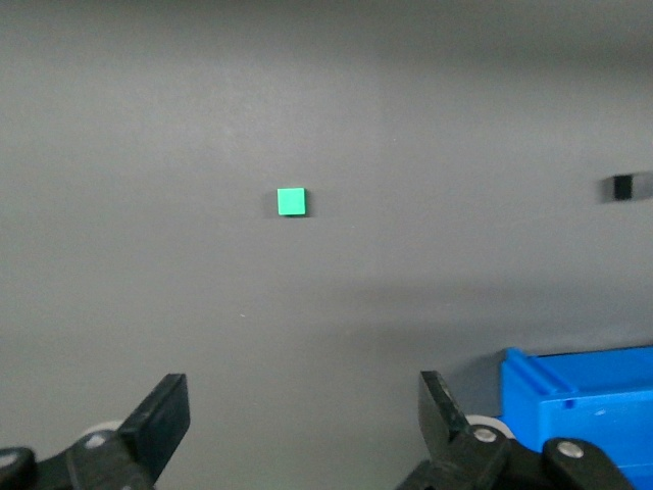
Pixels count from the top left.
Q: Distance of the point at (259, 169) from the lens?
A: 56 cm.
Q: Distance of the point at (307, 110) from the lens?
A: 55 cm.
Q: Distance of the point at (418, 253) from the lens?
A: 58 cm.
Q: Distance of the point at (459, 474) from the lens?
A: 8 cm.
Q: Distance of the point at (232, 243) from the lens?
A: 58 cm.
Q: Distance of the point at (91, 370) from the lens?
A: 61 cm.
